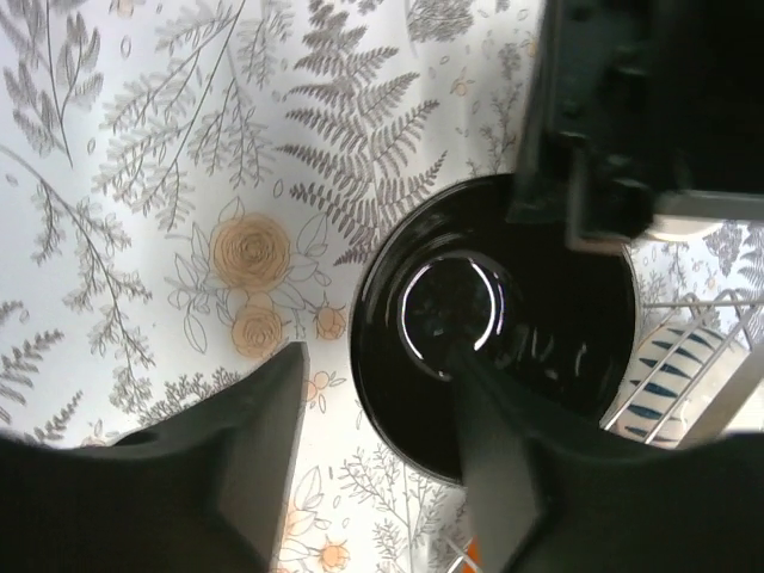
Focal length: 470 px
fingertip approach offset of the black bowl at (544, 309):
1.7 inches
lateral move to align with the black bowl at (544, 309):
2.8 inches right
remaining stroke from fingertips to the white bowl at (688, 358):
3.2 inches
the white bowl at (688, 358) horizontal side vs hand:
right
